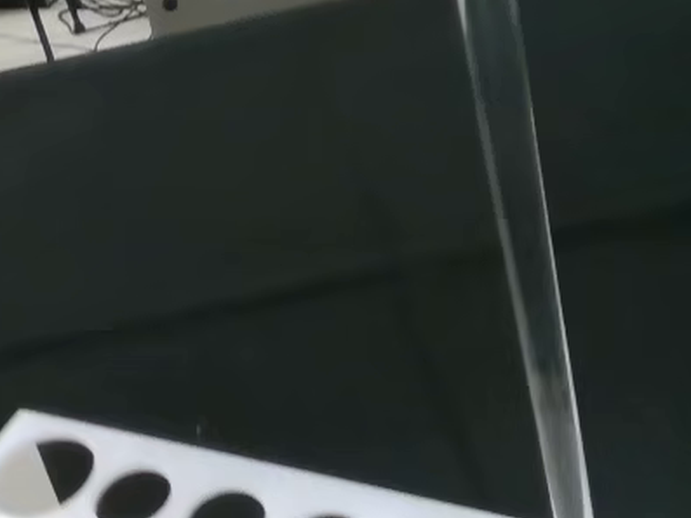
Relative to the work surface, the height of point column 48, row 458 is 7.8 centimeters.
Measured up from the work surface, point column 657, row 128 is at 0.0 centimeters.
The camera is 30.3 centimeters above the work surface.
